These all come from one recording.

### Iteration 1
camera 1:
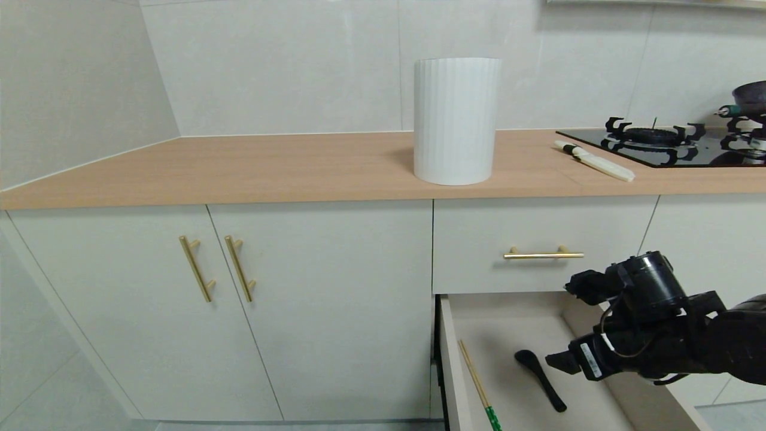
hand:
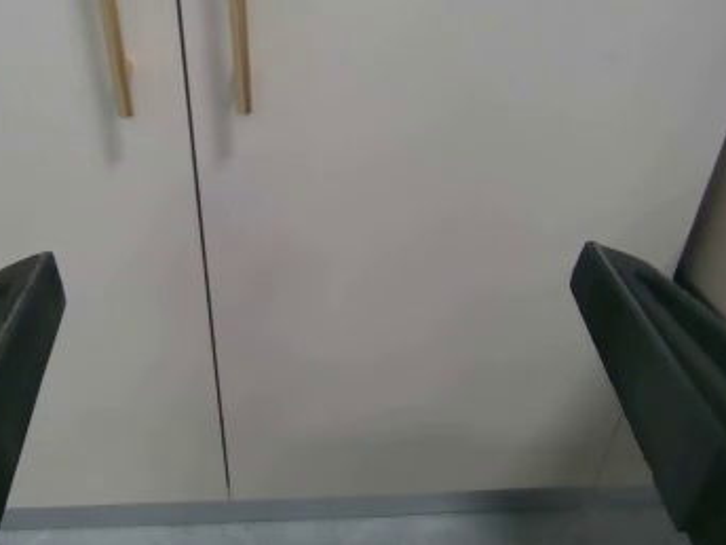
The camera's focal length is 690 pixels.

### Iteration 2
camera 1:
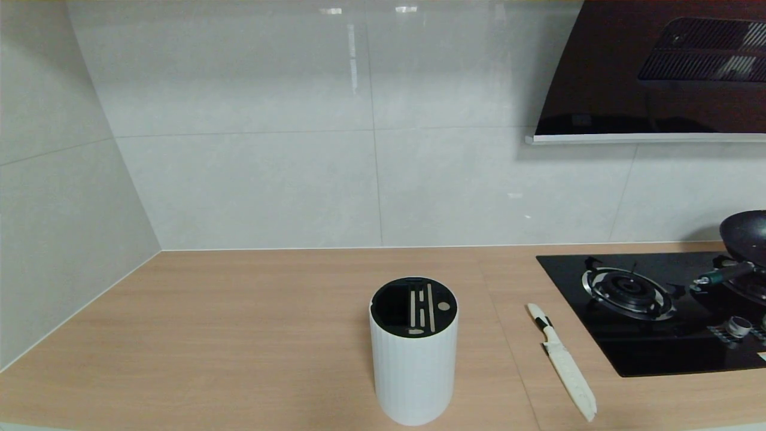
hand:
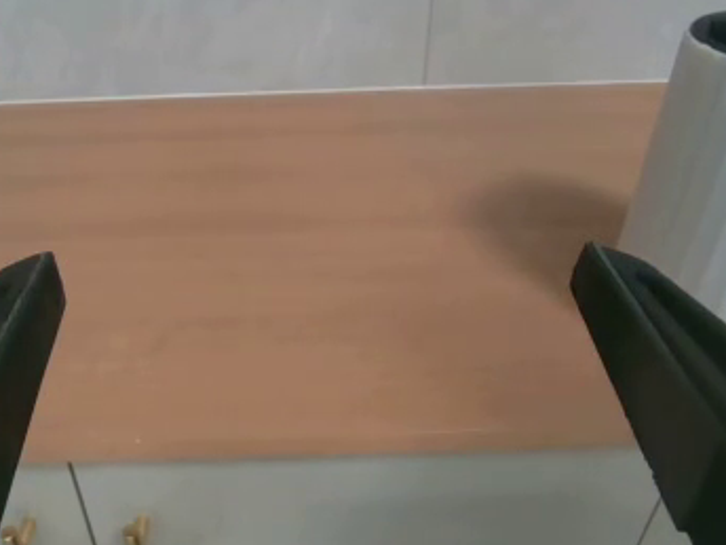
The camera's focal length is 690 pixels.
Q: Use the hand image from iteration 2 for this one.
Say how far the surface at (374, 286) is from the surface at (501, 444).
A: 16.6 centimetres
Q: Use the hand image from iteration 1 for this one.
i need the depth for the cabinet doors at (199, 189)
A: 51.6 centimetres
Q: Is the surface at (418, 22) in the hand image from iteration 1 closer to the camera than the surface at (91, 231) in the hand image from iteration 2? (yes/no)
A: Yes
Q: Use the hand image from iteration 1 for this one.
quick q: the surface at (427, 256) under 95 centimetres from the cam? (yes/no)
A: Yes
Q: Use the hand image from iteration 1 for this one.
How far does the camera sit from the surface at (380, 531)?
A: 87.1 centimetres
